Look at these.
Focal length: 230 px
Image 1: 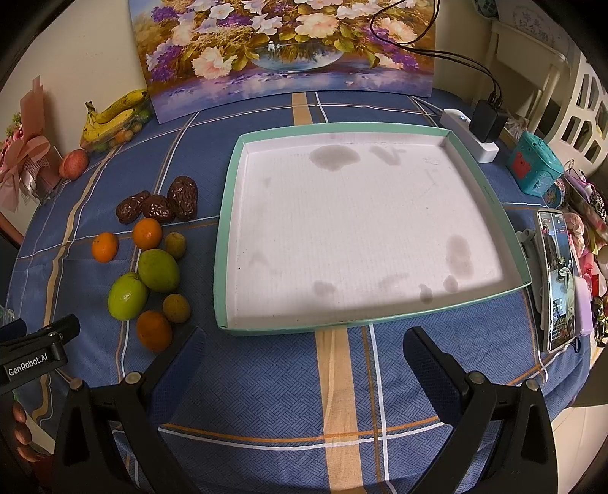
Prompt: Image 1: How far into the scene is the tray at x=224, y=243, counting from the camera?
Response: 194 millimetres

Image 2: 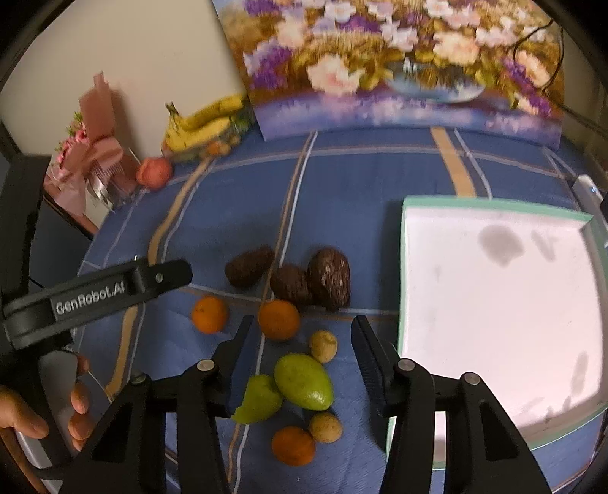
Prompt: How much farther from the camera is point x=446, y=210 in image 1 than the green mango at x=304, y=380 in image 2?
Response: 67 millimetres

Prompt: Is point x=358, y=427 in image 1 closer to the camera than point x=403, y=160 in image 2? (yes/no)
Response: yes

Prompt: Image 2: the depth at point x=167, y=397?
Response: 60 millimetres

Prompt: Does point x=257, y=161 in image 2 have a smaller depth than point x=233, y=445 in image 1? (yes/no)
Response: no

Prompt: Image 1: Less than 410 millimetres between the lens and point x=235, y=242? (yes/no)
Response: yes

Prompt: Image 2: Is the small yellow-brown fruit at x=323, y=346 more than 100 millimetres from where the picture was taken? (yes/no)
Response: yes

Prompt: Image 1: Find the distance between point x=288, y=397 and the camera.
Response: 155 millimetres

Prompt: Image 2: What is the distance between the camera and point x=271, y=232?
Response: 267 millimetres

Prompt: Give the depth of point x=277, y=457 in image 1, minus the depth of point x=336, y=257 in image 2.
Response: -68 millimetres

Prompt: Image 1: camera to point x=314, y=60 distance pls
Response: 309 millimetres

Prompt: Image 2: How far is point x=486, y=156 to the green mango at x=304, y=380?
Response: 360 millimetres

